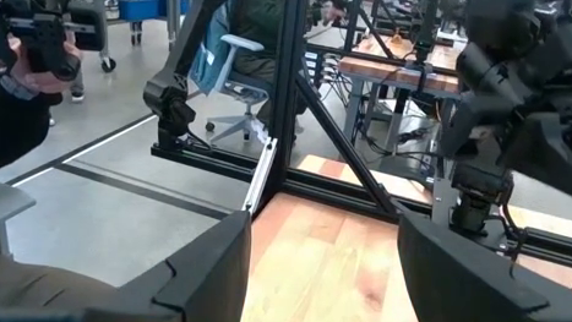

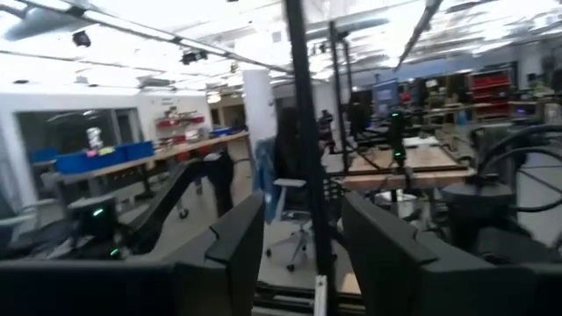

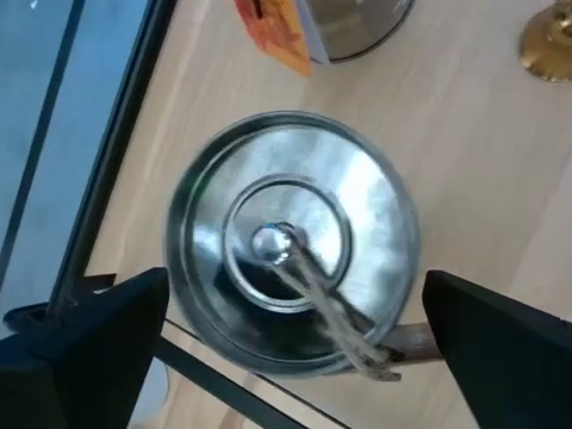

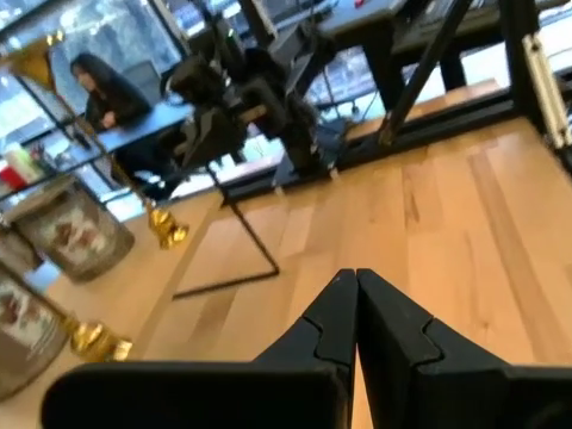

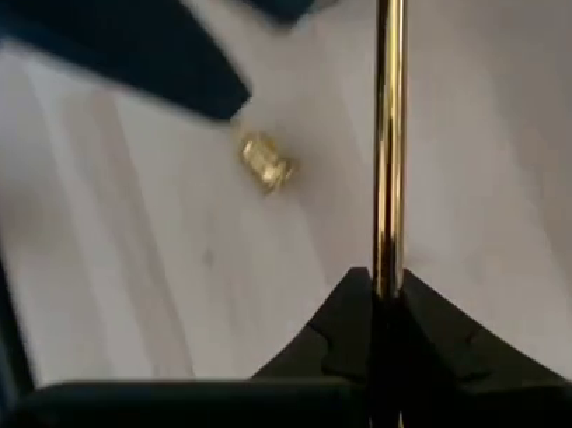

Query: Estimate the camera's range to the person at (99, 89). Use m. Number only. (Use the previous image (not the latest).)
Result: 2.71
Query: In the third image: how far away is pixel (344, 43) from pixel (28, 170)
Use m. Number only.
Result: 1.74
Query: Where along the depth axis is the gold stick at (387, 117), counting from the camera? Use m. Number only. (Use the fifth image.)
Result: 0.09
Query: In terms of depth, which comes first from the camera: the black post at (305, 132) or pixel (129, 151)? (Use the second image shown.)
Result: black post at (305, 132)
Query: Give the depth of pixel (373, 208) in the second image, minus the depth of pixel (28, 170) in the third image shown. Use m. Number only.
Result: -1.43
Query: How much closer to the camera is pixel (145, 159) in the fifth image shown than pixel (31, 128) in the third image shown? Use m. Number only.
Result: 1.23
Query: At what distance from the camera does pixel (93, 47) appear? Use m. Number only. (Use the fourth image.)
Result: 3.32
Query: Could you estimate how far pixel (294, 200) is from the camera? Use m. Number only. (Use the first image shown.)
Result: 0.75
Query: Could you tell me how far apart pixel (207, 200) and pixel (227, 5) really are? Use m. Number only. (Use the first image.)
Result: 1.14
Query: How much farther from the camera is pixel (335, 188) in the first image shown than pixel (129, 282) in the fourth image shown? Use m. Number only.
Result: 0.41
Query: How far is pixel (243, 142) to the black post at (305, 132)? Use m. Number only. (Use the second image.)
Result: 5.00
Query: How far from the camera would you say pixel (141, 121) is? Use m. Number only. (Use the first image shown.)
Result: 2.95
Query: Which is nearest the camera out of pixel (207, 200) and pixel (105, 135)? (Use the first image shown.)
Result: pixel (207, 200)
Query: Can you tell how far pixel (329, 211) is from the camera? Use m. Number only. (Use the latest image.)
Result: 0.29
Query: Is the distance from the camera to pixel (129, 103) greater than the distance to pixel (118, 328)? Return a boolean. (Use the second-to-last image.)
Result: True
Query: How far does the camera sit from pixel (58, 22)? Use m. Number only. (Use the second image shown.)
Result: 3.12
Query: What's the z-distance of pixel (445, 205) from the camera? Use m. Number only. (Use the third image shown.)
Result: 0.18
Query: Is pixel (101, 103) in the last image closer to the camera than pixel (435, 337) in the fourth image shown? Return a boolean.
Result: False
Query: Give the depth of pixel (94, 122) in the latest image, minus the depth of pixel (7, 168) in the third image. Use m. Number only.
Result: -1.26
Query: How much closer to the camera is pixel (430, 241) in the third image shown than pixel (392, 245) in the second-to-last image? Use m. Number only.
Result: 0.28
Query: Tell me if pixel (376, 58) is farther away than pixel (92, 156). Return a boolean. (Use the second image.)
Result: True
